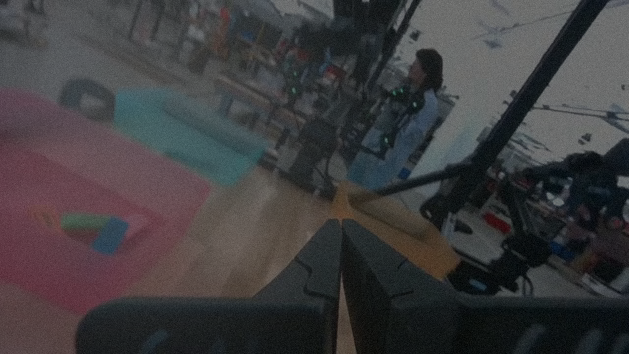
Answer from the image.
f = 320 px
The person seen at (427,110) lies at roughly two hundred two centimetres from the camera.
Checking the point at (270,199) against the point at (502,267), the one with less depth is the point at (270,199).
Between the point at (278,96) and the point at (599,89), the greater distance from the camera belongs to the point at (599,89).
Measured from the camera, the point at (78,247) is twenty-two centimetres away.
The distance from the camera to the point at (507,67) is four hundred fifty centimetres.
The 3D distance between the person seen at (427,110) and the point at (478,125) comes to three hundred twenty-nine centimetres.
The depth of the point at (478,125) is four hundred seventy-nine centimetres.
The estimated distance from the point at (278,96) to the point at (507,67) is four hundred seven centimetres.
